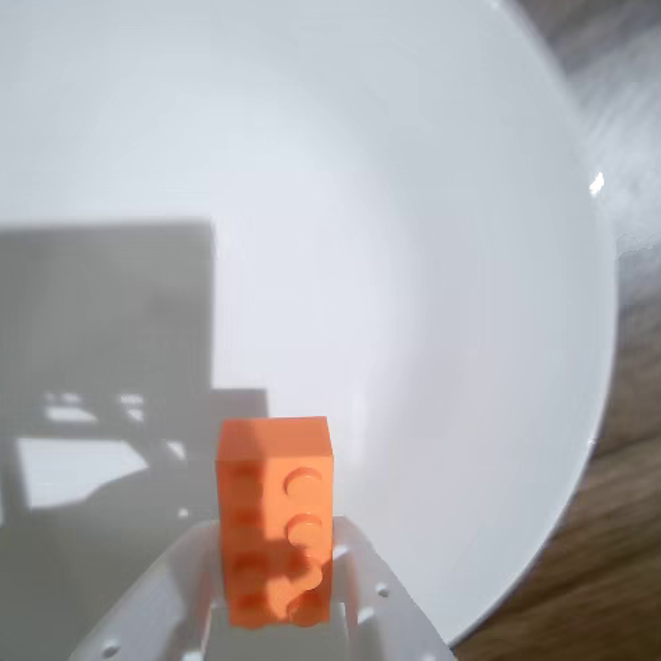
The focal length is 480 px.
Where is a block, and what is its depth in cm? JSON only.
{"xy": [276, 459], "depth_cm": 8.9}
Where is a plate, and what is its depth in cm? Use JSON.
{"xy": [155, 216], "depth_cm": 14.0}
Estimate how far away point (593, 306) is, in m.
0.101
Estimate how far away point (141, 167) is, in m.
0.140
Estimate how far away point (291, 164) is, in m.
0.131
